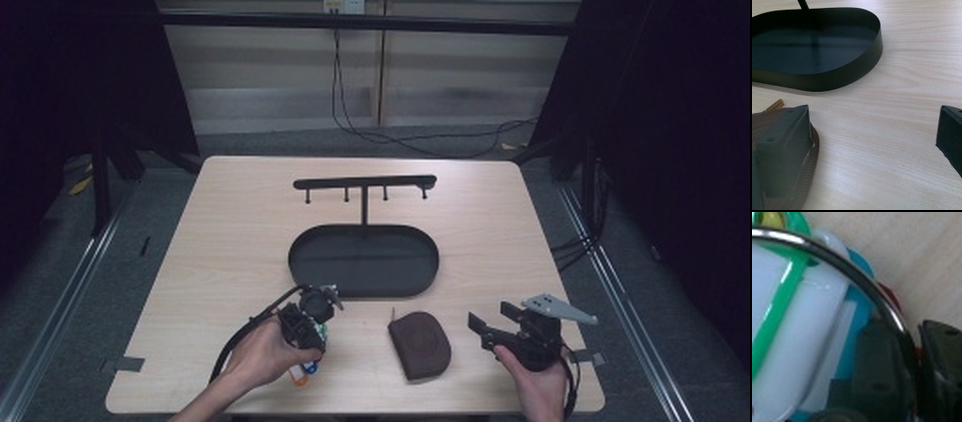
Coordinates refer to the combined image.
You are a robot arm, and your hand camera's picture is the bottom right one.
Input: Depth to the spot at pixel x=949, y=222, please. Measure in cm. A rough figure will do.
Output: It's 11 centimetres away.
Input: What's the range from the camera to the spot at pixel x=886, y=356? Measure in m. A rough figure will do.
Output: Maybe 0.08 metres.
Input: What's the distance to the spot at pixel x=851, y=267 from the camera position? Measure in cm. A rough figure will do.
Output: 9 centimetres, roughly.
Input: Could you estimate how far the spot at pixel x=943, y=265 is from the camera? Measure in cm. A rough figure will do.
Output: Looks like 11 centimetres.
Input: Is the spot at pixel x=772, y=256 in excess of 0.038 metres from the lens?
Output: yep
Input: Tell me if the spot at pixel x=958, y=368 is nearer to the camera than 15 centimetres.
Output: yep
